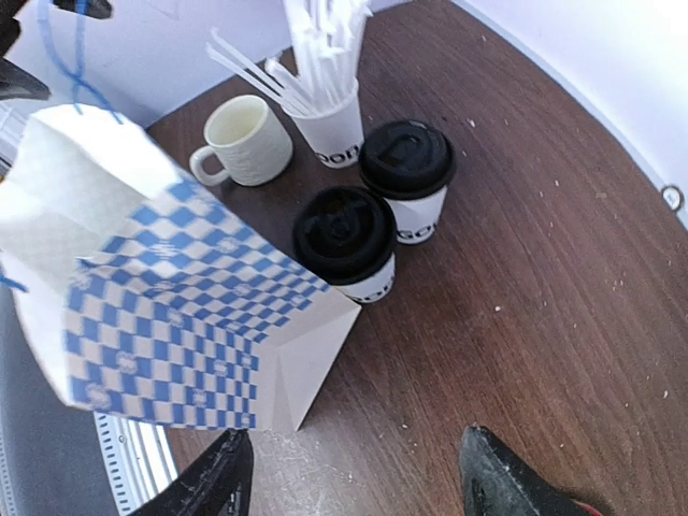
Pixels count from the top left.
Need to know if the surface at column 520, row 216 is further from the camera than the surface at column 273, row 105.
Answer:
No
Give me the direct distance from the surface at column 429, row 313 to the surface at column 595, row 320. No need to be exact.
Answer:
18 centimeters
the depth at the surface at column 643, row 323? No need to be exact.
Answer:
31 centimeters
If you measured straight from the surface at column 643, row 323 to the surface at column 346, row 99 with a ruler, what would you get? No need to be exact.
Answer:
41 centimeters
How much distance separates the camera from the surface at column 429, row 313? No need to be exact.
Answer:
37 centimeters
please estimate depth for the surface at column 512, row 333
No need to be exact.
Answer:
34 centimeters
